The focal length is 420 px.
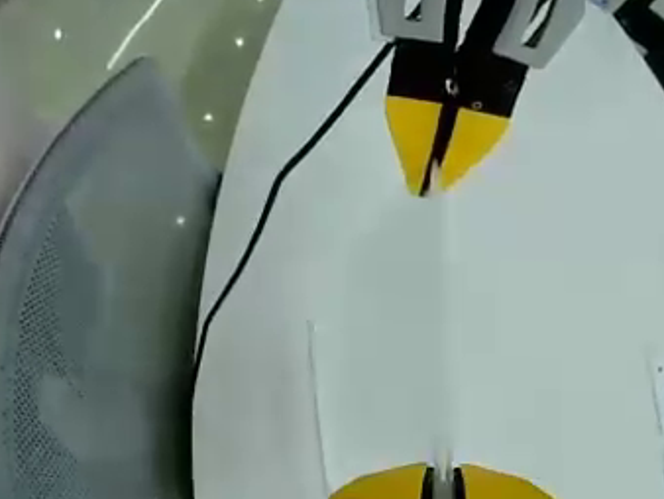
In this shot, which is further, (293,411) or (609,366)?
(609,366)

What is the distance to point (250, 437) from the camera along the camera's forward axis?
1.040 feet

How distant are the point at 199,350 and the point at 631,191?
2.446 feet

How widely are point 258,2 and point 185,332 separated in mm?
2591

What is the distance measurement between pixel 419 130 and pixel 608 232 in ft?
1.799

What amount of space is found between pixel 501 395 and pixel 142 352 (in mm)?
344

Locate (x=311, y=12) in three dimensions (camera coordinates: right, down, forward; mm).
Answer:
(-55, -382, 602)

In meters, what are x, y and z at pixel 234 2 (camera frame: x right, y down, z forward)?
(-0.714, -1.540, 2.275)

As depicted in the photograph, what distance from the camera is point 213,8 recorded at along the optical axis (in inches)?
86.75

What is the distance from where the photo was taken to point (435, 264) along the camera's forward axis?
1.432 ft

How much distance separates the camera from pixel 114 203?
311 millimetres

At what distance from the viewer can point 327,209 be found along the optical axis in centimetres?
43.5

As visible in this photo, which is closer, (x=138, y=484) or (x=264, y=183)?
(x=138, y=484)

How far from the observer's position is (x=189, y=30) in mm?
2065

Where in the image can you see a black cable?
[270,205]

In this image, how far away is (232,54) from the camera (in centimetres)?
206.4

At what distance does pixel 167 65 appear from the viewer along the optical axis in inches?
75.25

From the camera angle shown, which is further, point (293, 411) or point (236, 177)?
point (236, 177)
